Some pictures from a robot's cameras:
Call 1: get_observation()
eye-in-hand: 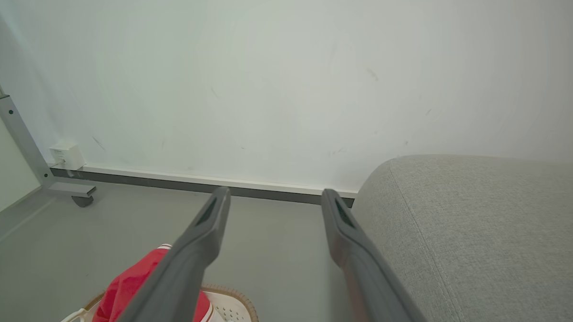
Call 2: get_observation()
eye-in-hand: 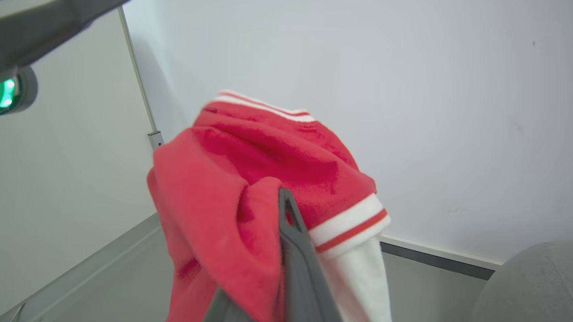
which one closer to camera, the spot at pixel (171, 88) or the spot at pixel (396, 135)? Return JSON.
{"value": "spot at pixel (396, 135)"}
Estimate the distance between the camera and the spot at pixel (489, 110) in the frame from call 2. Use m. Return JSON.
{"value_m": 0.498}
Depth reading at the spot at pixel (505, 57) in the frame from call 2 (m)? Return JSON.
{"value_m": 0.457}
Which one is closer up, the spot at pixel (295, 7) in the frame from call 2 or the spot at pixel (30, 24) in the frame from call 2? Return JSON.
{"value": "spot at pixel (30, 24) in the frame from call 2"}
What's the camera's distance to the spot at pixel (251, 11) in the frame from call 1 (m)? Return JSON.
{"value_m": 0.571}
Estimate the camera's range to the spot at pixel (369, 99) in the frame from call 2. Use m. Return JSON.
{"value_m": 0.611}
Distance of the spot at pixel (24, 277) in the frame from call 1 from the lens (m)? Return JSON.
{"value_m": 0.524}
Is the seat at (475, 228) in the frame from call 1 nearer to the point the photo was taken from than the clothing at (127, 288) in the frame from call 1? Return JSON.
{"value": true}
